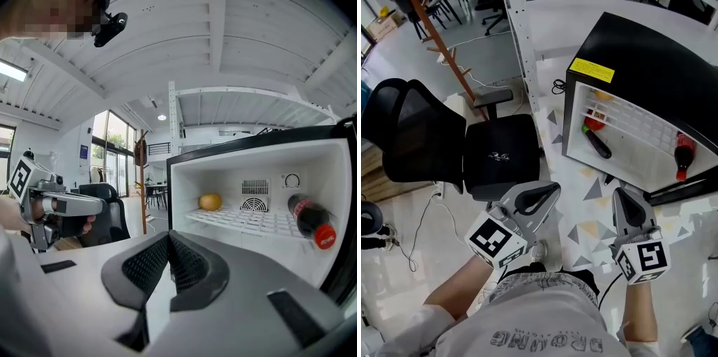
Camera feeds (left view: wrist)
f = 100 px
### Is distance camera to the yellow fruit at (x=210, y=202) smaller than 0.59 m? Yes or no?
yes

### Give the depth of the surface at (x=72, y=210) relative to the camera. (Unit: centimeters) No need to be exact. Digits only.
11

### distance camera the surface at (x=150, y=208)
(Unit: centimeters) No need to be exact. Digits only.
318

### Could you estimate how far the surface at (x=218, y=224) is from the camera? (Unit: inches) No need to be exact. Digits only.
9

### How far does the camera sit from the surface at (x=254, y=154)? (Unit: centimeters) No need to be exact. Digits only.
16

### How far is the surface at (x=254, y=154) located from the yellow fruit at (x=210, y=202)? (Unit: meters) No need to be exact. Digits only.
0.21

